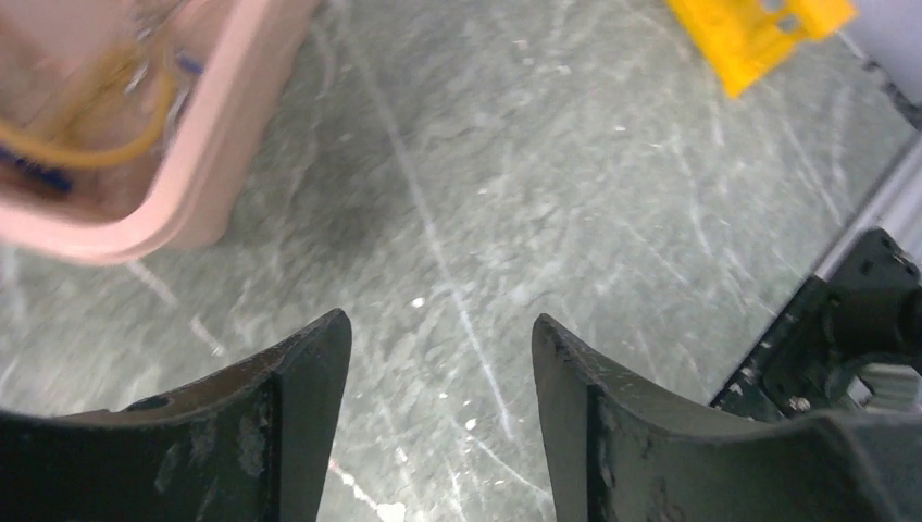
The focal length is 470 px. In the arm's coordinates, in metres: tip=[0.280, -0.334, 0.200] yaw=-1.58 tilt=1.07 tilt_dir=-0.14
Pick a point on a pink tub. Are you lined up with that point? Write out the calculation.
Pink tub: pixel (151, 207)
Going straight down, the gripper lands at: (391, 331)
Gap right in the picture: about -0.104 m
Gap up in the picture: about 0.042 m
Picture right, in the arm's axes = (cos(yaw), sin(yaw)) = (cos(-1.58), sin(-1.58)) = (-0.009, -1.000)
Picture up, in the arm's axes = (-sin(yaw), cos(yaw)) = (1.000, -0.009)
Move = gap right * picture right + gap up * picture up = -0.104 * (-0.009, -1.000) + 0.042 * (1.000, -0.009) = (0.043, 0.104) m
Target = tip + move = (0.280, -0.334) + (0.043, 0.104) = (0.323, -0.230) m
Distance to move = sqrt(0.043^2 + 0.104^2) = 0.113 m
Lined up (within 0.02 m)? 0.113 >= 0.02, so no
